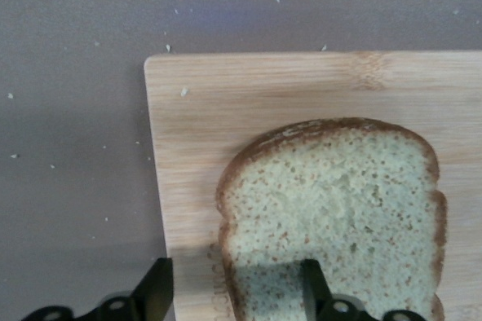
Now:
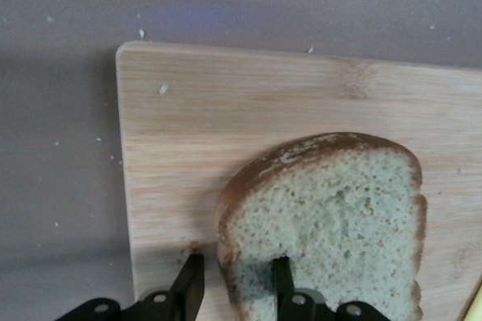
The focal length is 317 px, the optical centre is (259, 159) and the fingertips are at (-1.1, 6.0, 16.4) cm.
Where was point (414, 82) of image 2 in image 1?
[437, 68]
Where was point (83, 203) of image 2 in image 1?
[127, 200]
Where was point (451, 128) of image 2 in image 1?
out of view
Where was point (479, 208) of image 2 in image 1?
out of view
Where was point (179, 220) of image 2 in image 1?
[207, 214]
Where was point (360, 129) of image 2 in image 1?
[378, 118]
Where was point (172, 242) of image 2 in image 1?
[202, 236]
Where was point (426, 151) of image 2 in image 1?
[462, 142]
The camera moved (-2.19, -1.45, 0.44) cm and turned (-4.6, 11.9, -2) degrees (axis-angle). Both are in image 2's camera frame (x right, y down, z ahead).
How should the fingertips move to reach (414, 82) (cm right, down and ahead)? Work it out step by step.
In image 1: (437, 68)
Lens distortion: small
With the camera's turn undone = (437, 68) rotated by (4.6, -11.9, 2) degrees = (365, 54)
Shift in x = 365 − 414 = -49 px
Pixels from centre = 365 − 259 = 106 px
Depth = (focal length × move right − pixels from centre × move ahead) ÷ shift = (317 × (-2.19) − 106 × 0.44) ÷ (-49) = (-694.23 − 46.64) ÷ (-49) = -740.87 ÷ (-49) = 15.1 cm
Right of the camera = (x − centre x) × depth ÷ focal length = (414 − 259) × 15.1 ÷ 317 = 7.4 cm
Down from the camera = (y − centre y) × depth ÷ focal length = (82 − 159) × 15.1 ÷ 317 = -3.7 cm
From the fingertips = (right, down, depth) − fingertips = (7.4, -3.7, 15.1) − (-1.1, 6.0, 16.4) = (8.5, -9.7, -1.3) cm
Between the fingers? no
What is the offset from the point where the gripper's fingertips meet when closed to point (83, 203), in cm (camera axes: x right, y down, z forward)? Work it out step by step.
In image 1: (127, 200)
Lens distortion: small
With the camera's turn undone = (127, 200) rotated by (4.6, -11.9, 2) degrees = (41, 171)
Shift in x = 41 − 83 = -42 px
Pixels from centre = 41 − 259 = -218 px
Depth = (focal length × move right − pixels from centre × move ahead) ÷ shift = (317 × (-2.19) − (-218) × 0.44) ÷ (-42) = (-694.23 − (-95.92)) ÷ (-42) = -598.31 ÷ (-42) = 14.2 cm
Right of the camera = (x − centre x) × depth ÷ focal length = (83 − 259) × 14.2 ÷ 317 = -7.9 cm
Down from the camera = (y − centre y) × depth ÷ focal length = (203 − 159) × 14.2 ÷ 317 = 2.0 cm
From the fingertips = (right, down, depth) − fingertips = (-7.9, 2.0, 14.2) − (-1.1, 6.0, 16.4) = (-6.8, -4.0, -2.2) cm
Between the fingers? no
